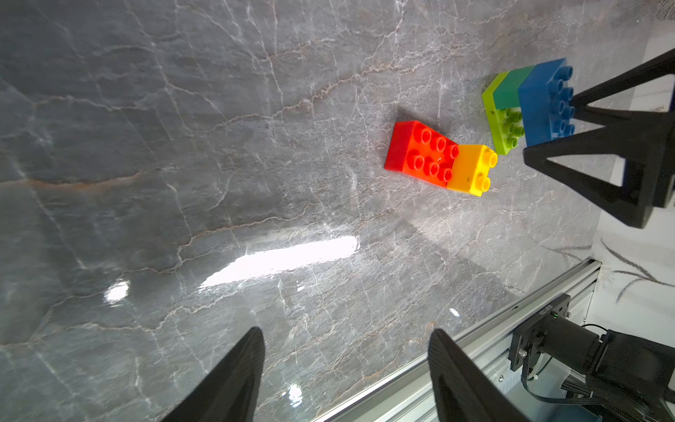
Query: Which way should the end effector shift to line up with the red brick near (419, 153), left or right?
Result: Right
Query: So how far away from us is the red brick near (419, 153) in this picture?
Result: 6.2 in
